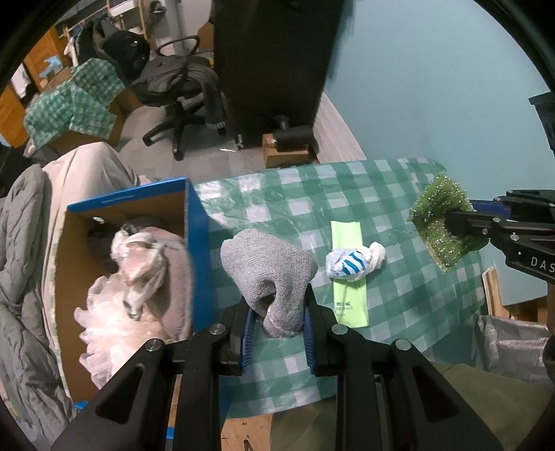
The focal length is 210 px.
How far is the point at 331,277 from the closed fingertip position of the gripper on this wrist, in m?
0.18

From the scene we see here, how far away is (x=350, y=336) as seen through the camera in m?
0.07

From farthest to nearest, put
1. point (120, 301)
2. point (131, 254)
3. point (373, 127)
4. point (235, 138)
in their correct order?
point (235, 138), point (373, 127), point (120, 301), point (131, 254)

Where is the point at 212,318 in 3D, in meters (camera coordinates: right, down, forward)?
(-0.084, 0.117, 0.263)

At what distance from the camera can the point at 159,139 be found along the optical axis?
1229mm

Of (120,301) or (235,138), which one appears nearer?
(120,301)

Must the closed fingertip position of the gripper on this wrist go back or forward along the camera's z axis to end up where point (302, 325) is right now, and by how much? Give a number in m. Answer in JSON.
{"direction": "back", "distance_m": 0.042}

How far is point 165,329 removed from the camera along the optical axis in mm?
165

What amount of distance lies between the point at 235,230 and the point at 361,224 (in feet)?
0.68

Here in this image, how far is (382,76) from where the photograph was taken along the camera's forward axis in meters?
0.46

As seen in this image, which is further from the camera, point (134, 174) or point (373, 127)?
point (134, 174)

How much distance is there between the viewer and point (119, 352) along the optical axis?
0.15 metres

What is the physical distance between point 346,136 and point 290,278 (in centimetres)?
90.9

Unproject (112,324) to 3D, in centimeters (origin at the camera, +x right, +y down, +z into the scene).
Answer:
(-17.8, 10.1, 16.5)

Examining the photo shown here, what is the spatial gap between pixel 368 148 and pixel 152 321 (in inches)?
32.01

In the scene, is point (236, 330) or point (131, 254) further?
point (131, 254)

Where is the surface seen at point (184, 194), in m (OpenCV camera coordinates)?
(-0.112, -0.048, 0.241)

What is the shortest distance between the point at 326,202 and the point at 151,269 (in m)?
0.28

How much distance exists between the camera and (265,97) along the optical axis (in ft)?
2.84

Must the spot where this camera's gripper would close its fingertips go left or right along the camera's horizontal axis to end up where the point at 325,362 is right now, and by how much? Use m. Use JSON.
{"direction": "right", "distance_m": 0.018}

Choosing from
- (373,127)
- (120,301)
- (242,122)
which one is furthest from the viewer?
(242,122)

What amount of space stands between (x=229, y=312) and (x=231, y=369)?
0.03 metres

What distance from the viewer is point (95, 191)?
0.67 metres

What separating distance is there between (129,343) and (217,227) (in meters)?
0.21

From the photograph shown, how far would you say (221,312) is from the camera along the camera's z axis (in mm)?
273

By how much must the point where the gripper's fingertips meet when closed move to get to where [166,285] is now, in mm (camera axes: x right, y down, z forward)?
(-96, 13, 37)

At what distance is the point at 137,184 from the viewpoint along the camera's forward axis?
3.496ft
